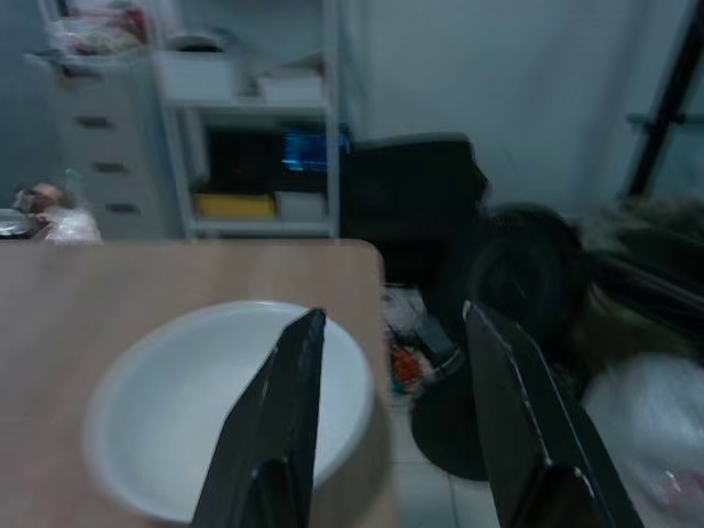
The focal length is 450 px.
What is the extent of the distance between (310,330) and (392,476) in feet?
0.862

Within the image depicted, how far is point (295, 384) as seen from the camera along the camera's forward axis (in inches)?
2.95

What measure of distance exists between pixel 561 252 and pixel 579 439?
913 mm

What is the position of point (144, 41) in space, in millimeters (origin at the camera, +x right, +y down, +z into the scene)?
(-606, -640, 1275)

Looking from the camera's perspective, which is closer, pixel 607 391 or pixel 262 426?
pixel 262 426

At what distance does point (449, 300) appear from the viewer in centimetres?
91.7

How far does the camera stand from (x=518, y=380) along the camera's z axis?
77mm

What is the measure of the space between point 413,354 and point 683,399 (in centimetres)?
60.9

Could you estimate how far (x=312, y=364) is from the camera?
0.288ft

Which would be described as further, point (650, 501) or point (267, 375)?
point (650, 501)

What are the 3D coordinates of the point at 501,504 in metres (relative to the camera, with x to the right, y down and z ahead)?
(0.025, 0.041, 0.076)

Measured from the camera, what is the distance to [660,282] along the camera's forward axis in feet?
3.033

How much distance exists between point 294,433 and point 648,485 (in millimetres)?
1160

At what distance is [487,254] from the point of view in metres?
0.899

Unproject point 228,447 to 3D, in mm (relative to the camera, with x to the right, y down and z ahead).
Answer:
(-24, 34, 83)

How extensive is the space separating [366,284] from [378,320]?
66 millimetres

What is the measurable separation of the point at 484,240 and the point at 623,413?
0.481 m

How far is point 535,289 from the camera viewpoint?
0.895 m

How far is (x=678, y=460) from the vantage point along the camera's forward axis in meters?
0.902

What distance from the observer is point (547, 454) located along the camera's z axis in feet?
0.216
